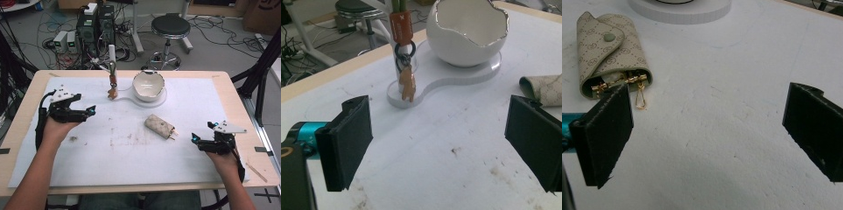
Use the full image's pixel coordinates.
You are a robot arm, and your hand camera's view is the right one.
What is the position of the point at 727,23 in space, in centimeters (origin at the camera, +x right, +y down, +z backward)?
(3.6, -11.9, -28.9)

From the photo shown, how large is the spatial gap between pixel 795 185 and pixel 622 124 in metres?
0.124

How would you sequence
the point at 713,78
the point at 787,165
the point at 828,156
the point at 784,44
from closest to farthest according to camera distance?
1. the point at 828,156
2. the point at 787,165
3. the point at 713,78
4. the point at 784,44

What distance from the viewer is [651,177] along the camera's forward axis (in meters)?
0.134

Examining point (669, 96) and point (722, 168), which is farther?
point (669, 96)

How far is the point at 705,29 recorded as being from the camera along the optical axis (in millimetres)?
271

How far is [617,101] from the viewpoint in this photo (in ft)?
0.286

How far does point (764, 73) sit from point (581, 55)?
0.181m

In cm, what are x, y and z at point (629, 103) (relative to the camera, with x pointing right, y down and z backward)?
(-3.8, 0.0, -10.1)

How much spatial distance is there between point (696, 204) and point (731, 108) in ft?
0.288

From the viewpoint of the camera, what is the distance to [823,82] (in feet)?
0.727

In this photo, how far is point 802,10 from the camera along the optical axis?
0.348 metres

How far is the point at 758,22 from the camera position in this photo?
0.988ft

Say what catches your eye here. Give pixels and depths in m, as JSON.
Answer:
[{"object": "beige patterned key pouch", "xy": [612, 51], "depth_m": 0.168}]

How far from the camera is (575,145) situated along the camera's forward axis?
6.6cm

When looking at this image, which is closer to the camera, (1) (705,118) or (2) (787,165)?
(2) (787,165)

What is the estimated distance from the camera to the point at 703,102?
183 mm

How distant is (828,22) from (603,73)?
0.344m
